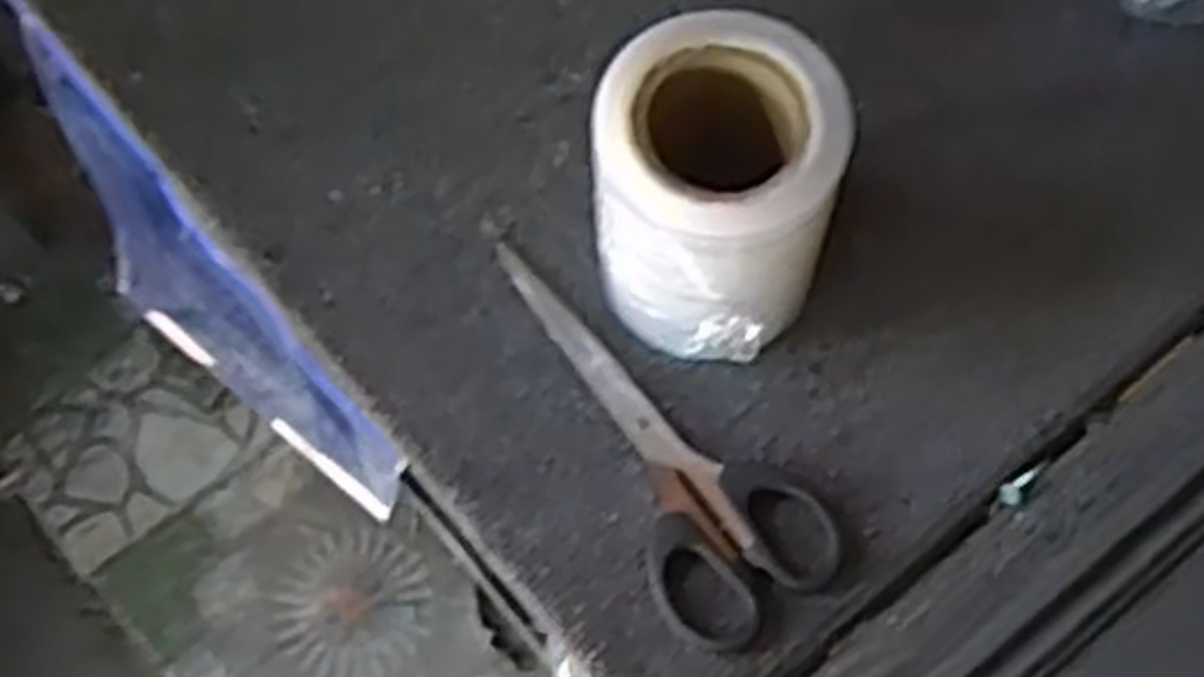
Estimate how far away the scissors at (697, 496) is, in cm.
53.9
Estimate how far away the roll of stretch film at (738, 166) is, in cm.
50.6
